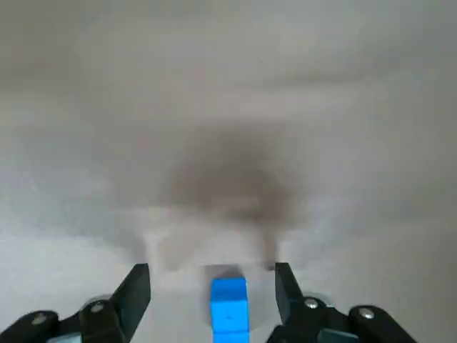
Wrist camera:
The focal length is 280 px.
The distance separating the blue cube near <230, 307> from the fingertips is 2.2 cm.
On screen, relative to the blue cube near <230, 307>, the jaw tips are higher.
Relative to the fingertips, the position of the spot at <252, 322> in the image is lower.
